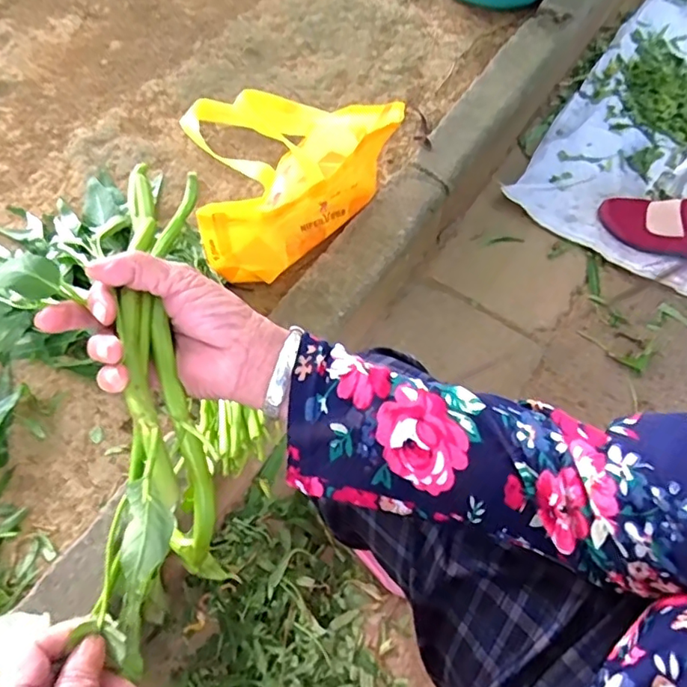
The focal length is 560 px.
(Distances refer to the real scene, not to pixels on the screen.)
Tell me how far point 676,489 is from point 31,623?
1.231 feet

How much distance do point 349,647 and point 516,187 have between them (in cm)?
84.7

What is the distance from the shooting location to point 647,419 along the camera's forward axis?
0.31 m

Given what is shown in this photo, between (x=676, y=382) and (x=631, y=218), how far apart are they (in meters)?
0.33

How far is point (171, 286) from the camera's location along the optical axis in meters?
0.32

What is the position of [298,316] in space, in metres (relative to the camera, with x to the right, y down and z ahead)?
(-0.061, -0.036, 0.753)

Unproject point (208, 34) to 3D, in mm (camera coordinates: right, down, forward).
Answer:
(-263, -603, 1096)

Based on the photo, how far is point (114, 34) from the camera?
107.6 centimetres

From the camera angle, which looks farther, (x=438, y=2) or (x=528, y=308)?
(x=438, y=2)

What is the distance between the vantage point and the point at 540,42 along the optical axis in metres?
1.14

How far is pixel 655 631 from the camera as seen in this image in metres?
0.24

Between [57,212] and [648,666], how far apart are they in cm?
89.9

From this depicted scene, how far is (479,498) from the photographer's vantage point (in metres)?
0.32

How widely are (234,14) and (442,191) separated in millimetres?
613

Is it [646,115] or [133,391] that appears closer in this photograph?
[133,391]

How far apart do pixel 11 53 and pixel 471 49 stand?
2.873 ft

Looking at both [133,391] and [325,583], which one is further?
[325,583]

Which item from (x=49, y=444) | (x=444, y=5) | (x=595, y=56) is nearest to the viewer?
(x=49, y=444)

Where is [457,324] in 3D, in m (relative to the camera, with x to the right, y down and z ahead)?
(0.189, -0.032, 0.931)

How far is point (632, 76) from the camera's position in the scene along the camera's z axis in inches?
53.74

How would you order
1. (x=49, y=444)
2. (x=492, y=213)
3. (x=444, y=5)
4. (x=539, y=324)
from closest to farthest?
(x=49, y=444) → (x=539, y=324) → (x=492, y=213) → (x=444, y=5)

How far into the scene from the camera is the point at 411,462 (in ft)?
1.05

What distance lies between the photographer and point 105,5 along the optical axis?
1.11 meters
